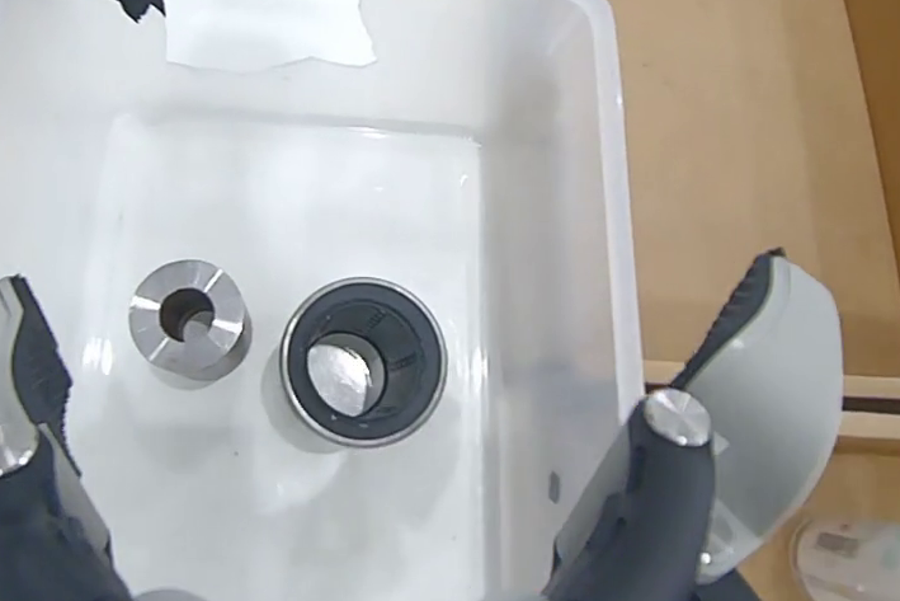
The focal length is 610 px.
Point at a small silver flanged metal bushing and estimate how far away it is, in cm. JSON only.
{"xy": [189, 317], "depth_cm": 21.3}
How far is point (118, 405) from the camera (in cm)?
23.9
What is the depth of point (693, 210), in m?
0.286
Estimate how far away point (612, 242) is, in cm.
17.6
